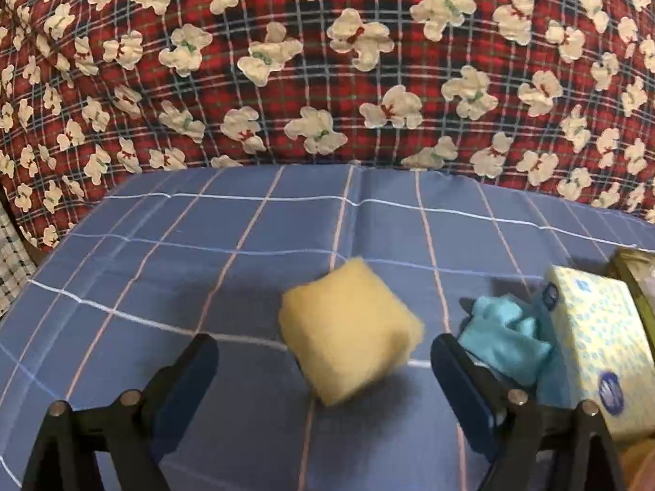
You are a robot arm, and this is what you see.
<question>If x were measured leftward from the right edge, which of the blue checked cloth at (182, 253) and the image centre would have the higher x, the centre or the object?
a) the centre
b) the object</question>
<answer>b</answer>
<question>Which half of the frame is the worse place to drop a tool that must not touch the part of the blue checked cloth at (182, 253), left or right?
a) right
b) left</question>
<answer>b</answer>
<question>To hold on to the turquoise cloth at (501, 332) for as long as possible while panning, which way should the camera go, left or right?
a) left
b) right</question>
<answer>b</answer>
